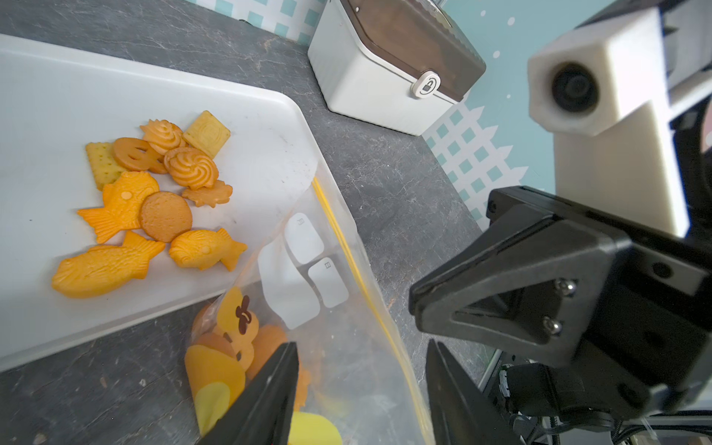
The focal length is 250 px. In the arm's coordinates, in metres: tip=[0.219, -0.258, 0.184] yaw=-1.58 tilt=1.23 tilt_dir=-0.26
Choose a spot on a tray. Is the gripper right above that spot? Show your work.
Tray: pixel (78, 98)
Going straight down, the gripper lands at: (238, 397)
Error right in the image ≈ -0.214 m
Error up in the image ≈ 0.212 m
Image right, in the arm's axes = (cos(yaw), sin(yaw)) = (cos(-1.58), sin(-1.58)) = (-0.009, -1.000)
Image up, in the arm's axes = (-sin(yaw), cos(yaw)) = (1.000, -0.009)
Move = error right × image right + error up × image up = -0.214 × (-0.009, -1.000) + 0.212 × (1.000, -0.009) = (0.214, 0.212) m
Target = tip + move = (0.219, -0.258) + (0.214, 0.212) = (0.433, -0.046) m
Distance to move = √(0.214² + 0.212²) = 0.301 m
Lined up (within 0.02 m)? 0.301 ≥ 0.02, so no
